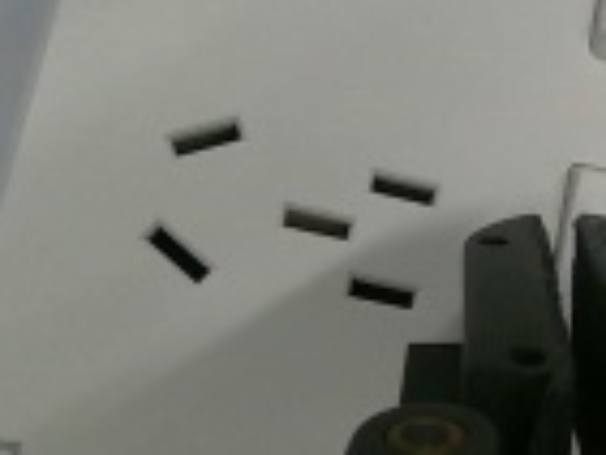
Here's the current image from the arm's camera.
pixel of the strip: <290, 49>
